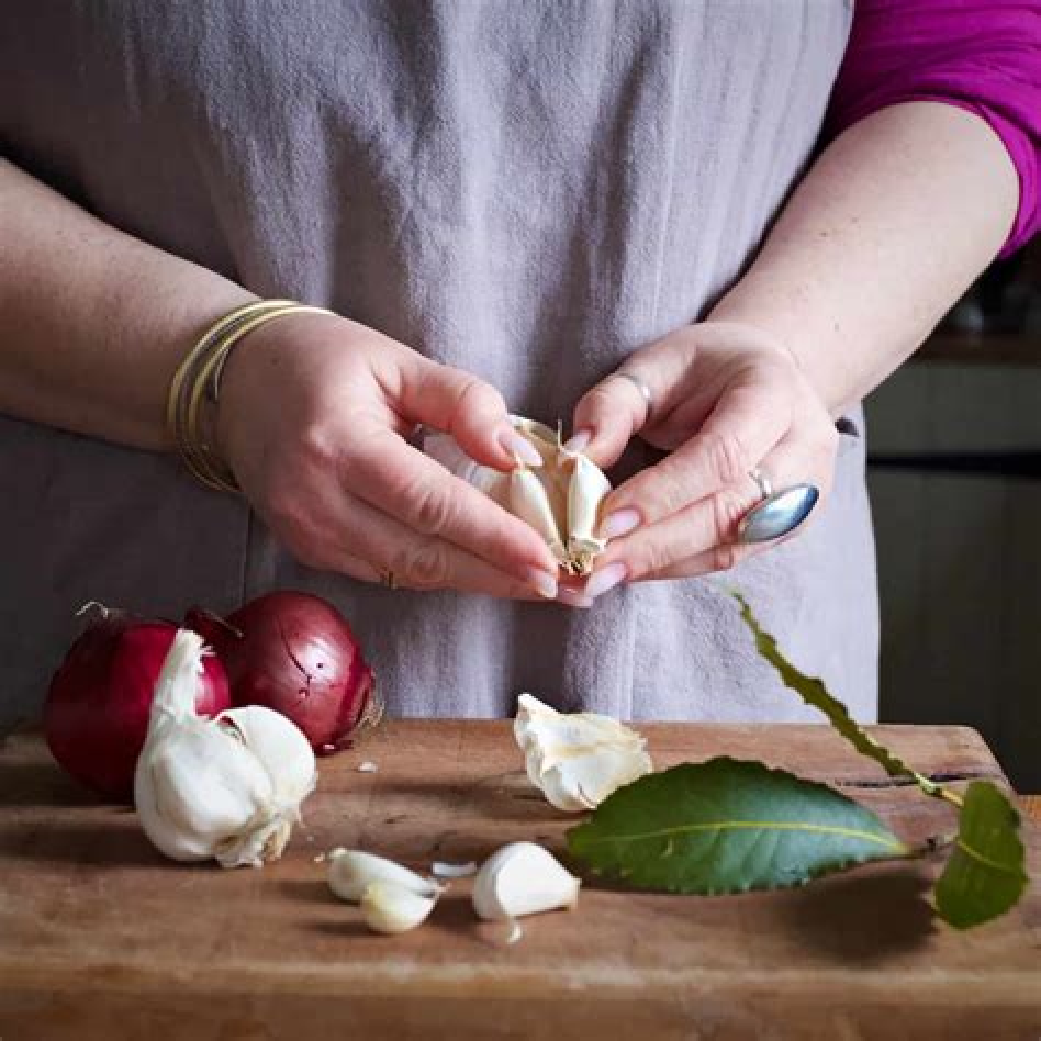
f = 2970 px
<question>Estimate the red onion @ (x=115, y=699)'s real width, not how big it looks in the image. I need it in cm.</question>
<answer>Approximately 5.4 centimeters</answer>
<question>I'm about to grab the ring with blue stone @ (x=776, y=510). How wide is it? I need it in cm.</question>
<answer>Approximately 3.0 centimeters</answer>
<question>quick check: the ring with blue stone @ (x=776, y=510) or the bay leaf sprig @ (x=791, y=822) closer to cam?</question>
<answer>The bay leaf sprig</answer>
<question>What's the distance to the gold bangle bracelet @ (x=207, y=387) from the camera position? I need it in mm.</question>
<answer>Approximately 967 millimeters</answer>
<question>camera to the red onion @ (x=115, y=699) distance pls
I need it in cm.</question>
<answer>Approximately 89.9 centimeters</answer>
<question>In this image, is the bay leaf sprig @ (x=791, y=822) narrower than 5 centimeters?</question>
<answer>Nope</answer>
